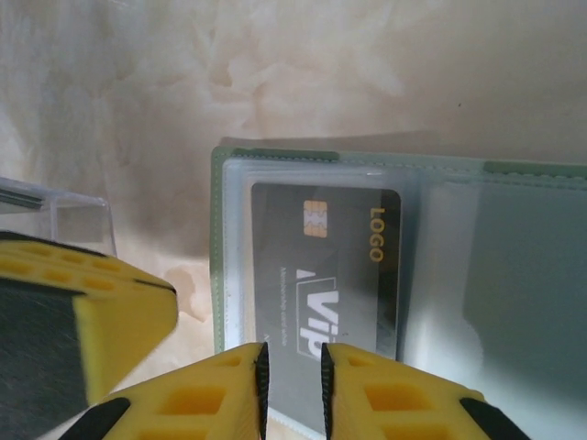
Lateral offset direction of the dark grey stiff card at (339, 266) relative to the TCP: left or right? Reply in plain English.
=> For alignment with the dark grey stiff card at (339, 266), the direction of travel is right.
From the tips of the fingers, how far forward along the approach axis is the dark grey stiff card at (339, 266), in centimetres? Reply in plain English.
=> In the pointing direction, the distance still to close between the jaws and the dark grey stiff card at (339, 266) is 2.7 centimetres.
